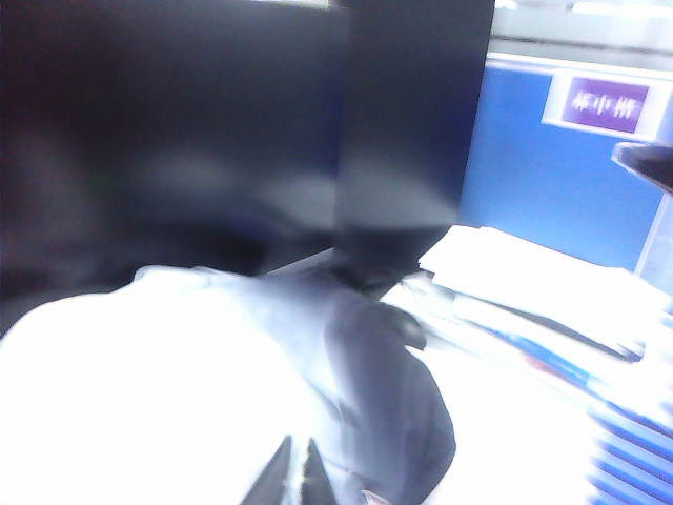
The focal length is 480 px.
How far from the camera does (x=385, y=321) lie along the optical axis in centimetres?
57.3

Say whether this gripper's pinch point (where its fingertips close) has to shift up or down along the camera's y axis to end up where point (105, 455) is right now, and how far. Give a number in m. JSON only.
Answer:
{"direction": "down", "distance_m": 0.111}

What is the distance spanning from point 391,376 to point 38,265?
1.137 feet

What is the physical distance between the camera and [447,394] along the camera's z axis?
715 mm

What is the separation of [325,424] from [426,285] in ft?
1.878

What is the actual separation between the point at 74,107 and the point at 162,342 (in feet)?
0.695

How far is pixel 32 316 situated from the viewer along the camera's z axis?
42.9cm

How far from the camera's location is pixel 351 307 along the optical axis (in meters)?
0.554

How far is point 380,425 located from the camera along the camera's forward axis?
44.6cm

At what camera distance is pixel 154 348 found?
0.423 metres

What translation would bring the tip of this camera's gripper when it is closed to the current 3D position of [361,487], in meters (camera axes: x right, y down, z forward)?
(0.023, 0.162, 0.315)

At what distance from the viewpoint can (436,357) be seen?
2.606 ft

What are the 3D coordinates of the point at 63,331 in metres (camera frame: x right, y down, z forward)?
(-0.245, 0.068, 0.418)

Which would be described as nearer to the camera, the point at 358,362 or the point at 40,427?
the point at 40,427

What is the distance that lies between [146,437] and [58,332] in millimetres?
126

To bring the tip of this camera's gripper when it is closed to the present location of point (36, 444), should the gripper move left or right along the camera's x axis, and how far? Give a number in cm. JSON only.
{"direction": "left", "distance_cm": 21.2}

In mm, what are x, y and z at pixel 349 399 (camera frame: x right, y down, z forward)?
(4, 138, 452)

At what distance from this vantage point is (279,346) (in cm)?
47.4

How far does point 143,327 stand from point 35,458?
5.21 inches

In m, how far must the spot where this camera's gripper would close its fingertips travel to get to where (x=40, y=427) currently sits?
0.345

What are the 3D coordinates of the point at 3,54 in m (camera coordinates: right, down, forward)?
(-0.249, -0.146, 0.347)

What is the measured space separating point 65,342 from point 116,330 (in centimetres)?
3.9

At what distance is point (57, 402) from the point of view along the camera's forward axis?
1.214ft
